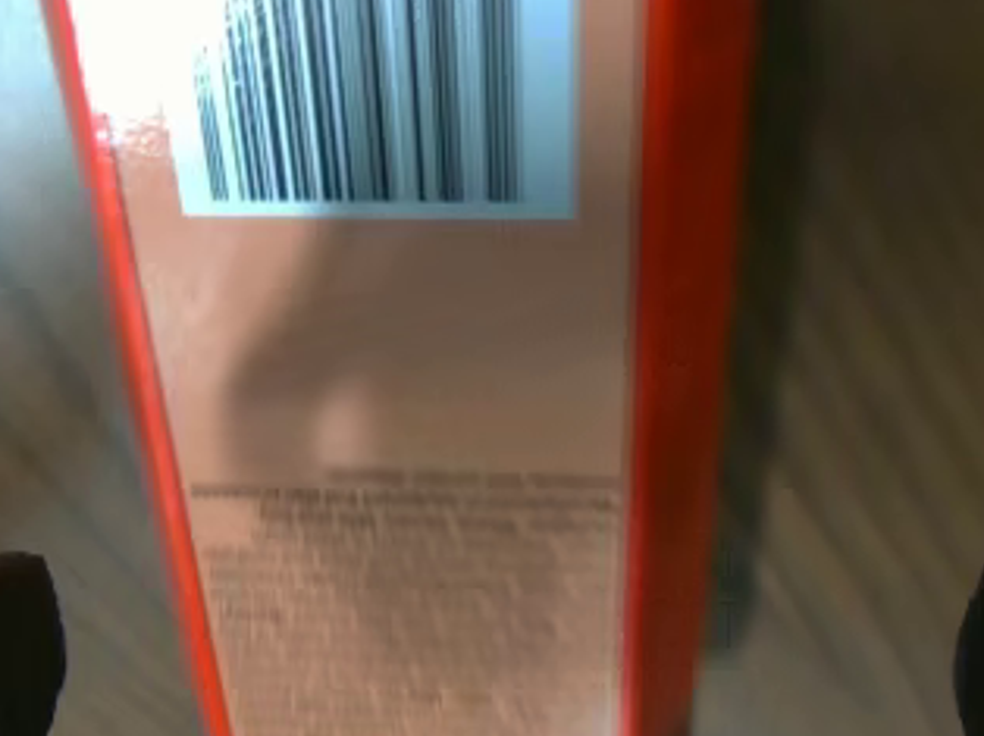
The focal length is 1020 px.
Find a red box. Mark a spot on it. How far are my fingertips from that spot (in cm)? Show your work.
Where the fingertips would meet: pixel (491, 611), depth ≈ 9.5 cm
Red box: pixel (405, 42), depth ≈ 9.4 cm
Ahead = object depth - fingertip depth = 9.4 - 9.5 = -0.1 cm
Right of the fingertips ≈ -0.8 cm
Down from the fingertips ≈ -5.3 cm
Straight-line distance = √(ahead² + right² + down²) = √((-0.1)² + (-0.8)² + (-5.3)²) = 5.4 cm
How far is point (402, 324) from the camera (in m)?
0.107
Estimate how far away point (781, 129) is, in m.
0.138
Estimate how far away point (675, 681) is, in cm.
14.2
